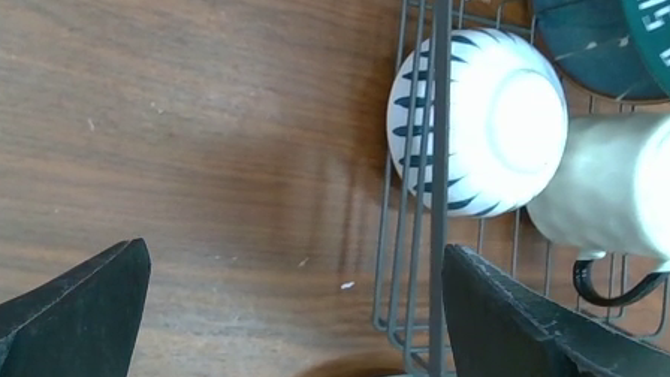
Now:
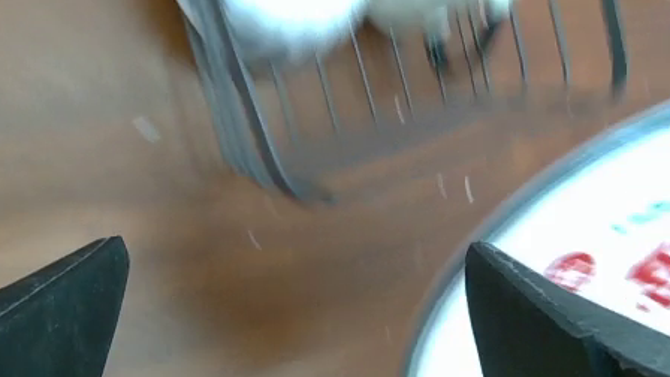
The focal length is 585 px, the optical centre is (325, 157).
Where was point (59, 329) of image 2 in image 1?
on the gripper
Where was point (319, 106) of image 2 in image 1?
hidden
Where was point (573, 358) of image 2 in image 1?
on the gripper
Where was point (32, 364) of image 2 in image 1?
on the gripper
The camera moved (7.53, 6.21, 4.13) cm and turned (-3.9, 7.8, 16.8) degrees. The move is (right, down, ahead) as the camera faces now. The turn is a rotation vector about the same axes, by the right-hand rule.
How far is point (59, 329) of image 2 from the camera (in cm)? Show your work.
Match in image 1: it moves with the camera, so can't triangulate
Depth by eye: about 11.0 cm
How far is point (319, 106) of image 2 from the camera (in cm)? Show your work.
Match in image 1: hidden, so can't triangulate
Depth by eye: about 37.3 cm
